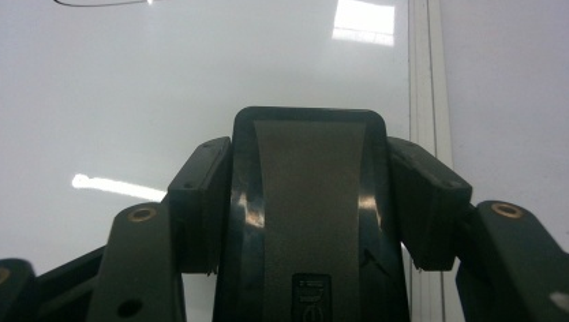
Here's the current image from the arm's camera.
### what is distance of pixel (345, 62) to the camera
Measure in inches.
6.2in

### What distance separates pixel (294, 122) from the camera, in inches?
3.8in

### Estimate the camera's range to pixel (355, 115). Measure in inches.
3.9in

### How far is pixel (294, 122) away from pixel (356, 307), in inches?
2.2in

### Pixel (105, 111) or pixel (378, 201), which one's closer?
pixel (378, 201)

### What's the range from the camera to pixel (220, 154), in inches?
3.5in

